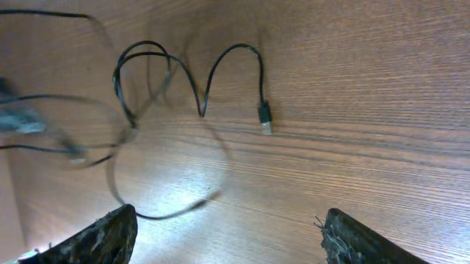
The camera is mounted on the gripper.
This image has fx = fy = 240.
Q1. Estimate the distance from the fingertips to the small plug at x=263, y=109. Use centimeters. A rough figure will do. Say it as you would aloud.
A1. Seventeen centimetres

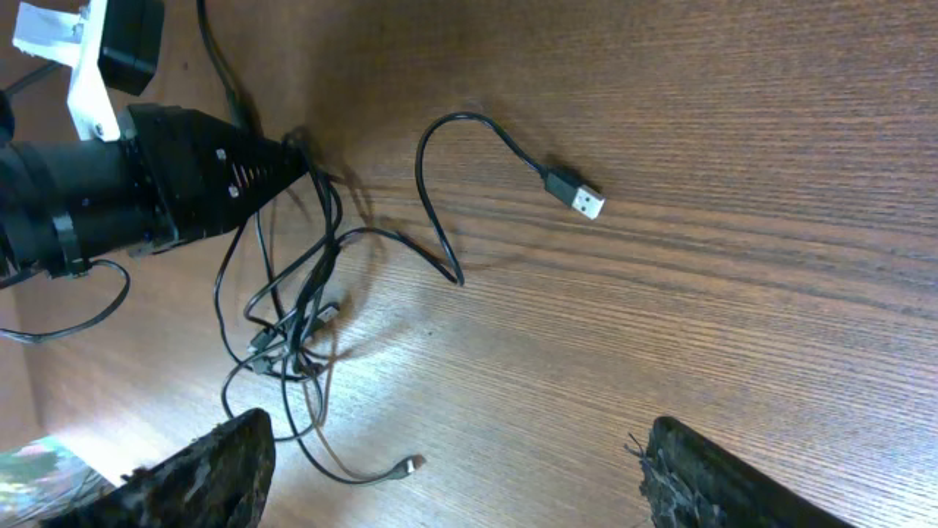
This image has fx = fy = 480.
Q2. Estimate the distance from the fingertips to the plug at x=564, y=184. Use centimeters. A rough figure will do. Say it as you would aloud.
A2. Sixteen centimetres

